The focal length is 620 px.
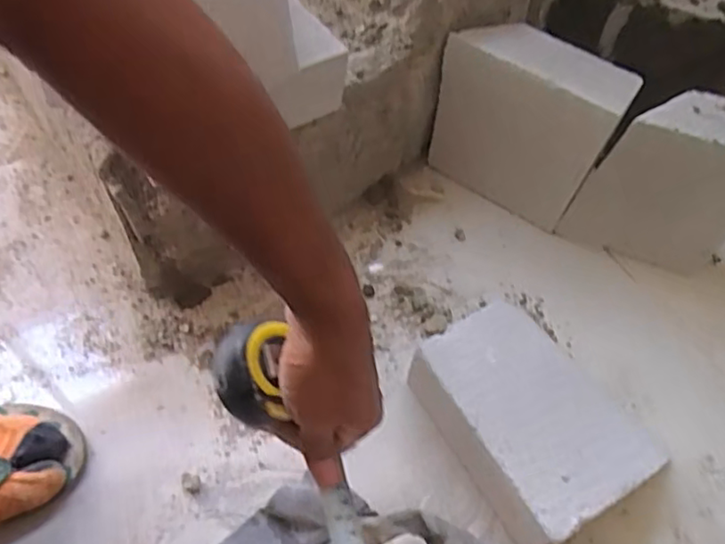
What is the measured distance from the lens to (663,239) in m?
0.708

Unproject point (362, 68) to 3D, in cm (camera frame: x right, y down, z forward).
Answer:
(0.0, -21.3, 63.2)

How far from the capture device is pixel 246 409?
1.382 feet

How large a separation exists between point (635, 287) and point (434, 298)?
0.788 ft

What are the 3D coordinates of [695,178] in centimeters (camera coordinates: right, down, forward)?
(34.2, -9.7, 63.4)

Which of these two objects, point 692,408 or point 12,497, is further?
point 692,408

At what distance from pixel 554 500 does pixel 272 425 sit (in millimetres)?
246

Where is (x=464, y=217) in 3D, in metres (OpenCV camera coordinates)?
(0.125, -0.068, 0.755)

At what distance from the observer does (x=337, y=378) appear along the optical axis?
0.385 metres

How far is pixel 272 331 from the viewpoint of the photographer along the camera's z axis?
0.429 m

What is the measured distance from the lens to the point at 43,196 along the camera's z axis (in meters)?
0.722

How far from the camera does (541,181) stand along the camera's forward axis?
2.365 ft

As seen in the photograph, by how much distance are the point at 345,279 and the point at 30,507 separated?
37.2 cm

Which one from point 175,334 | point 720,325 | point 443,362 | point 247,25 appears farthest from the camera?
point 720,325

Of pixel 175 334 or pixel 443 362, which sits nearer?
pixel 443 362

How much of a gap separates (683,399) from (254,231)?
0.529 m

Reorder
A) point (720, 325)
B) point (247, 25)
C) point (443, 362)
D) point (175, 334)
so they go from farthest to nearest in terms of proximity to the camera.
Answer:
1. point (720, 325)
2. point (175, 334)
3. point (443, 362)
4. point (247, 25)

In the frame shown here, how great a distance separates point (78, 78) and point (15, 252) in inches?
20.17

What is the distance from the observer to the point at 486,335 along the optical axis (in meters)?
0.594

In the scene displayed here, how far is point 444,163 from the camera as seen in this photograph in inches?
30.81

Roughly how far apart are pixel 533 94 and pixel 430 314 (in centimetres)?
25.9

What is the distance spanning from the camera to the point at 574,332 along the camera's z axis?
690mm
